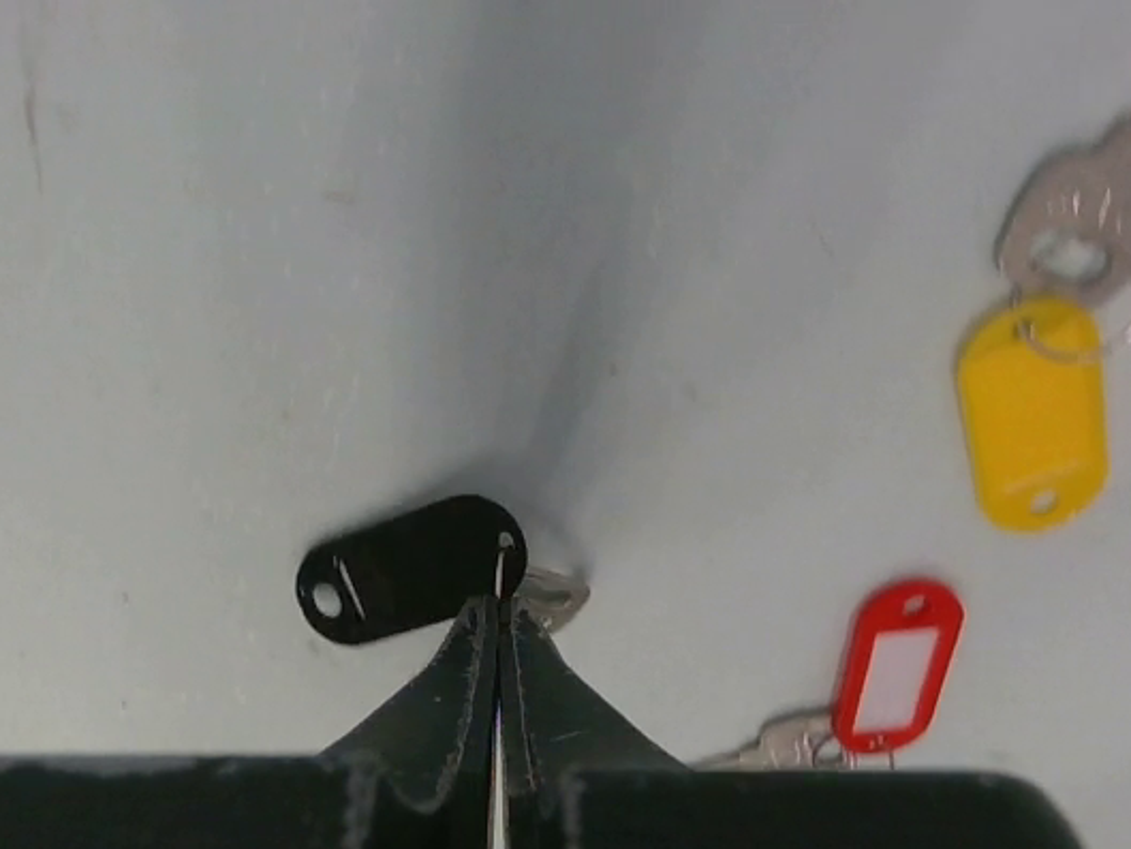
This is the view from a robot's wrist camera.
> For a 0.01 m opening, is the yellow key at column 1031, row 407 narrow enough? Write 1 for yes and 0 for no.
0
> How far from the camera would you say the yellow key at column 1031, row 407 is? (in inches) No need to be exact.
6 in
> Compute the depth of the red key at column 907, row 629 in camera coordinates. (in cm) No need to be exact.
17 cm
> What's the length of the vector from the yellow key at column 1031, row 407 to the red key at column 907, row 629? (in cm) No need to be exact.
5 cm
